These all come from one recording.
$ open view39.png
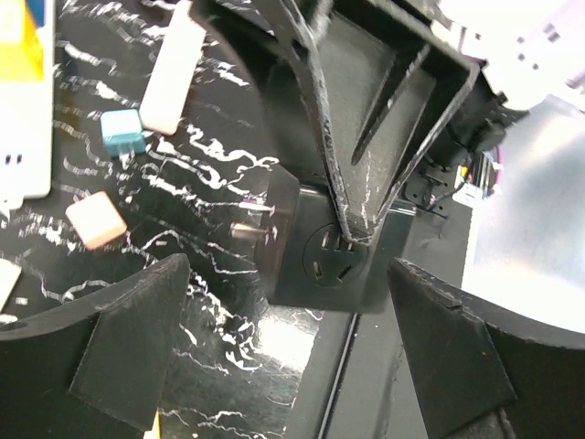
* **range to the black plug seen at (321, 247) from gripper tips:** 1.7 centimeters
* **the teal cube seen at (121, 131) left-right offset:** Left: 19.7 centimeters
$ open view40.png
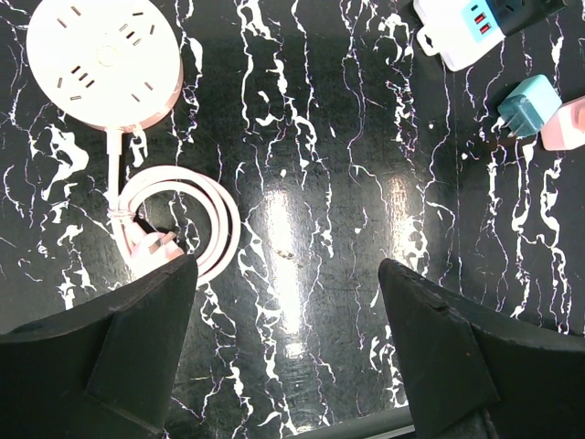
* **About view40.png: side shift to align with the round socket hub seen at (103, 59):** Left: 13.5 centimeters
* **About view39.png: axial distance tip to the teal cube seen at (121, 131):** 25.9 centimeters
